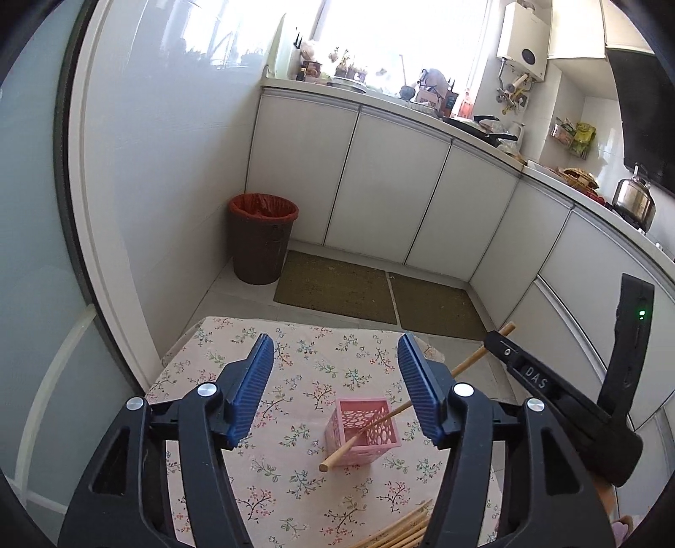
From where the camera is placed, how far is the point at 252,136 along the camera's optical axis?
36.66 inches

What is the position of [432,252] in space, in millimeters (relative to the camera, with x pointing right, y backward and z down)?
(471, -1229, -115)

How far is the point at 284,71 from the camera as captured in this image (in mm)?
922

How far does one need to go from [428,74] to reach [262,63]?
32.38 inches

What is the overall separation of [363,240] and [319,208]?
250 mm

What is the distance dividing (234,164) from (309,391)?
0.827 m

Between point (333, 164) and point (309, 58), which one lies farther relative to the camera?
point (309, 58)

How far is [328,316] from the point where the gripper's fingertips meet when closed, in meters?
0.850

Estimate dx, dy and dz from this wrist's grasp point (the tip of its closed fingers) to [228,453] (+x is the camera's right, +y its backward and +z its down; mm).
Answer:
(-159, -158, 225)

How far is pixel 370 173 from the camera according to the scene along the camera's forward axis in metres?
1.019

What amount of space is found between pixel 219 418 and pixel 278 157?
1083 millimetres

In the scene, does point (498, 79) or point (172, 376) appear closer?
point (172, 376)

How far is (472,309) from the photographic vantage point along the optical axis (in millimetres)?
1248

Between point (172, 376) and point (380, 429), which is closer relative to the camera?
point (380, 429)

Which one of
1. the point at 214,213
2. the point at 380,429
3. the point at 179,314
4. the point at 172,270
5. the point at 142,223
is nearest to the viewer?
the point at 380,429

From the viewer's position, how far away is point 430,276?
132.5 cm

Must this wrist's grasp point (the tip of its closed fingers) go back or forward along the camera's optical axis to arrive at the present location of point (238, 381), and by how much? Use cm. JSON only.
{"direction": "back", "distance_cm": 4.5}

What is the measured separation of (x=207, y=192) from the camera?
71.0 cm

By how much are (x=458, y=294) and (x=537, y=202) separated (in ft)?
2.220

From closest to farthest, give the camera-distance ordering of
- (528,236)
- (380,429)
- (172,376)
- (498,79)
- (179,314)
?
(380,429)
(172,376)
(179,314)
(528,236)
(498,79)

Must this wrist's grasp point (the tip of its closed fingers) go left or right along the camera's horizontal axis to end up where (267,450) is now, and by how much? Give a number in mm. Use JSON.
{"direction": "left", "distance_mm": 104}

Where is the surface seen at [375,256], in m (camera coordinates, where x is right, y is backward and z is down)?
(0.183, -1.257, -0.092)

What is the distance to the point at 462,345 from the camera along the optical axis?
1.010 m

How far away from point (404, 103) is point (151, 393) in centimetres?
168.9

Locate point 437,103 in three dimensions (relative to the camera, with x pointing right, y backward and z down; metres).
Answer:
(0.578, -1.189, -0.999)

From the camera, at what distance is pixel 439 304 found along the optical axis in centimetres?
121.2

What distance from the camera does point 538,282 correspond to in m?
0.801
